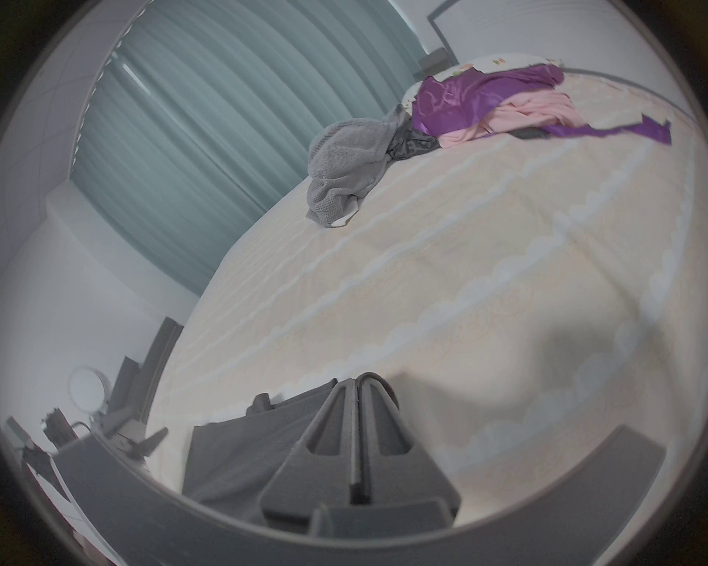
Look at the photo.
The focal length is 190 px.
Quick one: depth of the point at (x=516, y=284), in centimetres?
9.1 centimetres
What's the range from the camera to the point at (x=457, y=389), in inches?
3.2 inches
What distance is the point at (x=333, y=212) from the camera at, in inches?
10.4 inches
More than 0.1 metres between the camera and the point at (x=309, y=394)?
Yep
